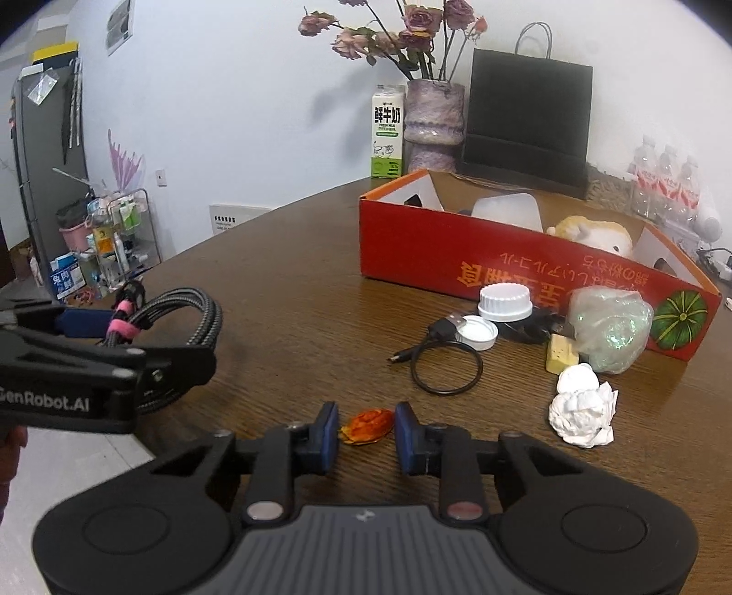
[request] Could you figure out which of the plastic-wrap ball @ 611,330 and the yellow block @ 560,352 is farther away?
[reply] yellow block
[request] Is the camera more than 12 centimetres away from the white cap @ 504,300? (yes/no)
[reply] Yes.
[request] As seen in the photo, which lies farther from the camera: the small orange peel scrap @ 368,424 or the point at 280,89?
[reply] point at 280,89
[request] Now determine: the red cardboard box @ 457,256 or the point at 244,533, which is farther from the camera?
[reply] red cardboard box @ 457,256
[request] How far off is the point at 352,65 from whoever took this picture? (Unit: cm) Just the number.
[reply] 71.8
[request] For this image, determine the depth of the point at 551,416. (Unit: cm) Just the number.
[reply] 16.7
